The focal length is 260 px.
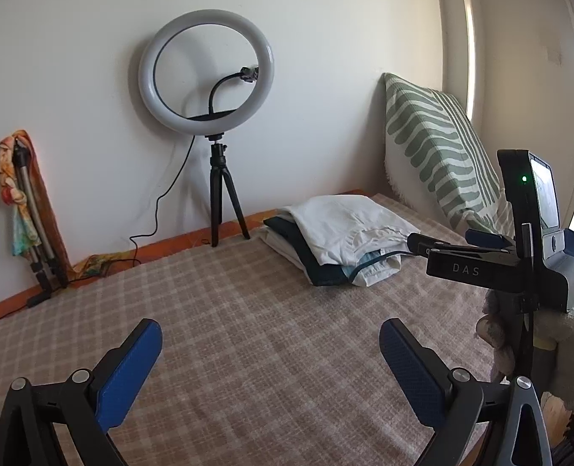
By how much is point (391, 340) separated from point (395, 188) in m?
0.69

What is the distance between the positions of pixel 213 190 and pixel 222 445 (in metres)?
0.40

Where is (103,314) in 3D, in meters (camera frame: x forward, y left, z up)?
(0.311, 0.280, -0.122)

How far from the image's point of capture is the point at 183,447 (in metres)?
0.17

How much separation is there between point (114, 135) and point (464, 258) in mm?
509

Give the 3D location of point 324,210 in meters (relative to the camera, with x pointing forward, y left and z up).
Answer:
(0.464, -0.068, 0.040)

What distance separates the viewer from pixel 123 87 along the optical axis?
1.088 ft

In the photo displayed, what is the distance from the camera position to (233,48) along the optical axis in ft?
1.31

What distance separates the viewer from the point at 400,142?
2.198ft

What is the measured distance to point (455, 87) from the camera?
834 mm

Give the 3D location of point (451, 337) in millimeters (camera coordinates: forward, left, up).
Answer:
(288, -232, -142)

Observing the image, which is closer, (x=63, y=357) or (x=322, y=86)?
(x=63, y=357)

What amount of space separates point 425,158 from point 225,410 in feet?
2.37

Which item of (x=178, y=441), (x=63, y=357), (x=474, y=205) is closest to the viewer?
(x=178, y=441)

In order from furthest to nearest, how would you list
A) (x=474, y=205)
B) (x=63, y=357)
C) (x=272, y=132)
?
1. (x=474, y=205)
2. (x=272, y=132)
3. (x=63, y=357)

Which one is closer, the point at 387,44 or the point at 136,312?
the point at 136,312

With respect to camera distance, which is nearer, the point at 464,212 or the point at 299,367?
the point at 299,367

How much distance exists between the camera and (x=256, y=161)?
549 mm

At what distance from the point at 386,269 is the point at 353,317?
116 millimetres

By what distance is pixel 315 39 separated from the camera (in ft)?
1.58

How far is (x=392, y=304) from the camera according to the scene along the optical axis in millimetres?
349

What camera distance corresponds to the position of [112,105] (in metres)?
0.33

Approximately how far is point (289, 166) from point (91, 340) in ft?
1.76
